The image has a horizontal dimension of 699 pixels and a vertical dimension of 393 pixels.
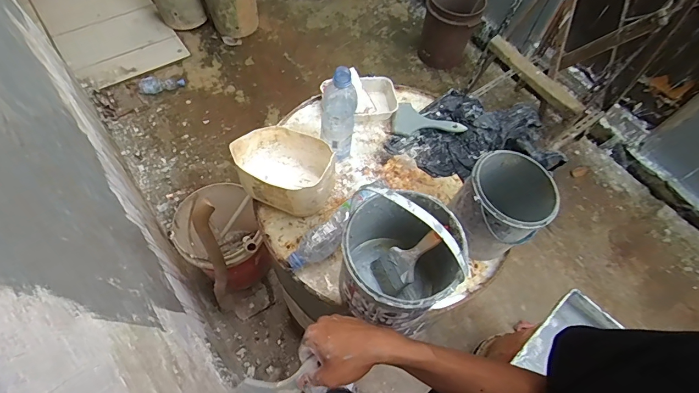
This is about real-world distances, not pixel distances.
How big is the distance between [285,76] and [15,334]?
2102mm

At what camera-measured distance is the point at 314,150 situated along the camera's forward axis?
0.782 meters

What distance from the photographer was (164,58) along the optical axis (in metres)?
2.306

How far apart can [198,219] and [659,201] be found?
7.904 ft

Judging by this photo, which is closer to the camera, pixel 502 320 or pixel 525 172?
pixel 525 172

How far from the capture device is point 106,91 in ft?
7.089

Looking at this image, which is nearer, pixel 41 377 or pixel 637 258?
pixel 41 377

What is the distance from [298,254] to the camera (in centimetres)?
70.5

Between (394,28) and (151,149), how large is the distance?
1731 millimetres

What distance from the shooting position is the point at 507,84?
2.550 m

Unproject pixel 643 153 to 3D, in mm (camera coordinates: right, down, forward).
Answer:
(1744, -252, 2239)

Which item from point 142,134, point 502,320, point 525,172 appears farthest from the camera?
point 142,134

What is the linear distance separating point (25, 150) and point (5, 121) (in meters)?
0.060

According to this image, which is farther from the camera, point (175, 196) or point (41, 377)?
point (175, 196)

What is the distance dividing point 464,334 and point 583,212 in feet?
3.209

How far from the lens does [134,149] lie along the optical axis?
1980 mm

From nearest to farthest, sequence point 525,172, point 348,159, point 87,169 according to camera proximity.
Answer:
1. point 525,172
2. point 348,159
3. point 87,169

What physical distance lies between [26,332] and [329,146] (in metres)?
0.541

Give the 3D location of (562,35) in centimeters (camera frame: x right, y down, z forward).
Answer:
(79.9, -60.3, 141.7)

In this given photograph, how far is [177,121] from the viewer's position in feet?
6.847

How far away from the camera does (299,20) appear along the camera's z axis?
8.587 feet

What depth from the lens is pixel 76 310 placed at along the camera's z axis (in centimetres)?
51.3

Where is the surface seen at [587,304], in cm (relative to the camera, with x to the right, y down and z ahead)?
(71.6, 32.7, 113.9)
